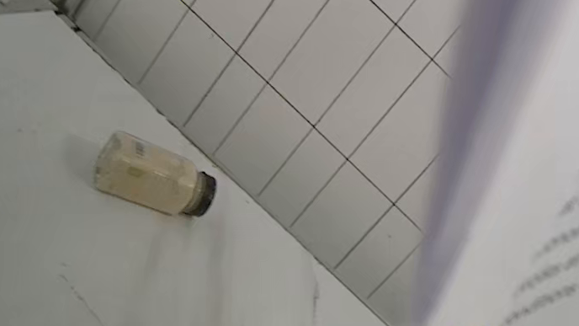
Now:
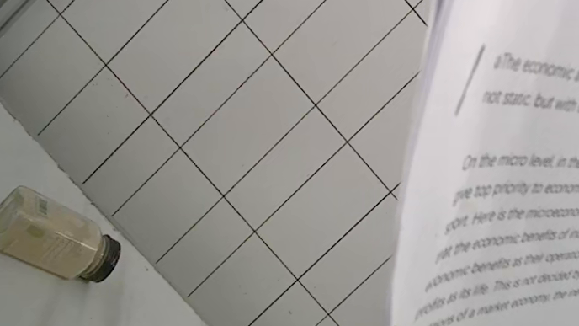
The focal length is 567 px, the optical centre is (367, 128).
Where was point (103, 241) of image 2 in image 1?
[199, 178]
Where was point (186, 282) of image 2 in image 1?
[286, 213]
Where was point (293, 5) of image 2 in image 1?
out of view
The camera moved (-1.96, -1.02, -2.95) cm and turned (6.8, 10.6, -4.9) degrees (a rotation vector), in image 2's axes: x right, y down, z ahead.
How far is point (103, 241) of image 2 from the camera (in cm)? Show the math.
Same point in image 1: (199, 178)
Lens distortion: small, but non-square pixels can throw off triangulation
Estimated depth ≈ 54.4 cm
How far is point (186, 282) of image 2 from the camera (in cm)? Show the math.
Same point in image 1: (286, 213)
Lens distortion: small, but non-square pixels can throw off triangulation
Estimated depth ≈ 71.7 cm
